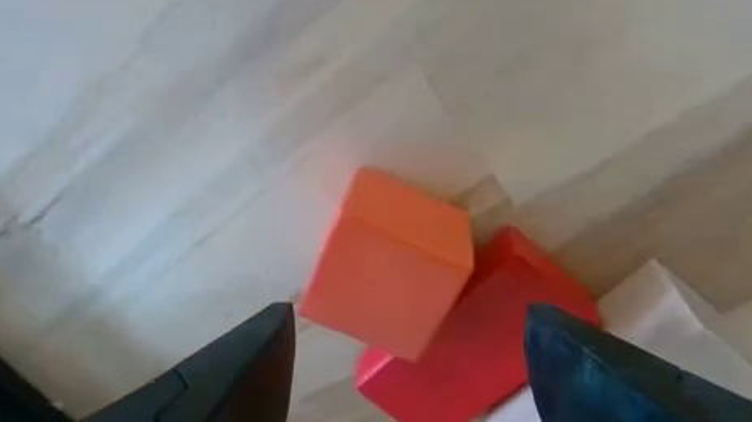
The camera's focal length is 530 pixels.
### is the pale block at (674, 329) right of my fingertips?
yep

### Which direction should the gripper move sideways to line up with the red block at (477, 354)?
right

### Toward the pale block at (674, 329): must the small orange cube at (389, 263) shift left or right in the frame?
right

